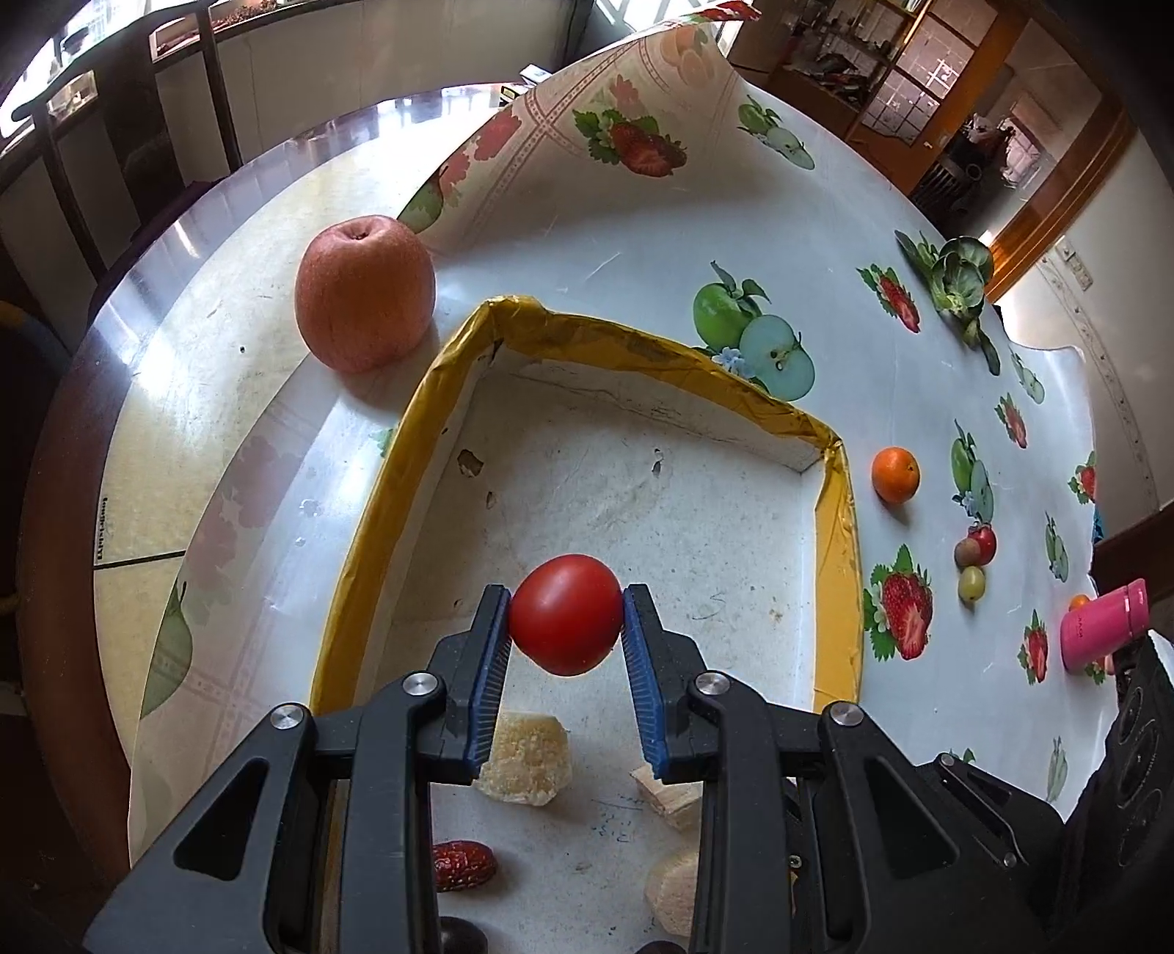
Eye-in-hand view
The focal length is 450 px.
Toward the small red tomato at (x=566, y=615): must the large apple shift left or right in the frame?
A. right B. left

A

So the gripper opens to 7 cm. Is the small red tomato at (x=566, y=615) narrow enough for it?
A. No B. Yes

B

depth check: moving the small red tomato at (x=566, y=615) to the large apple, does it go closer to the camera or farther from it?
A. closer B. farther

B

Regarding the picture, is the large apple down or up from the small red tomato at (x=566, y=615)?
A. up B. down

A

